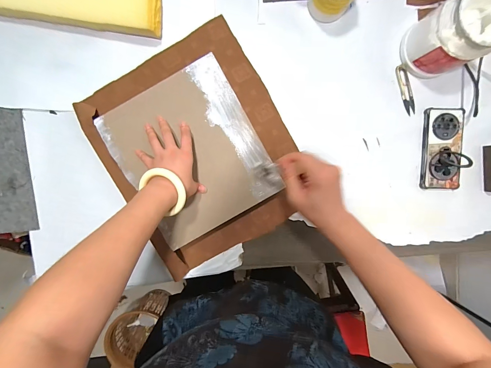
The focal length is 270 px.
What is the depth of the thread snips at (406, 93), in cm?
56.1
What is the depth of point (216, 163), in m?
0.523
